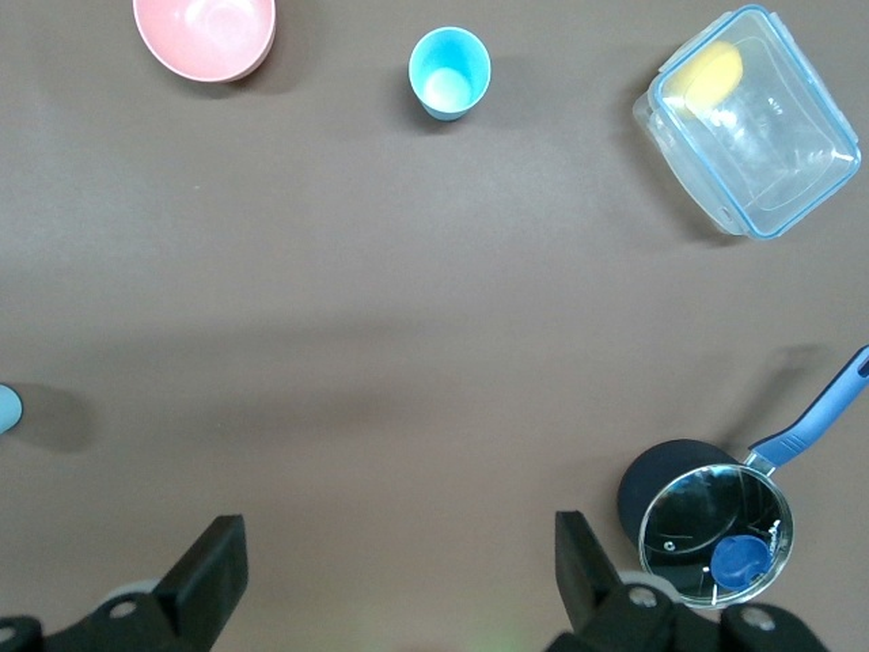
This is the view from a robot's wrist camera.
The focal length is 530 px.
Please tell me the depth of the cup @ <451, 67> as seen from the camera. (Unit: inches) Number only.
21.9

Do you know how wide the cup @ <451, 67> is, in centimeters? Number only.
8.2

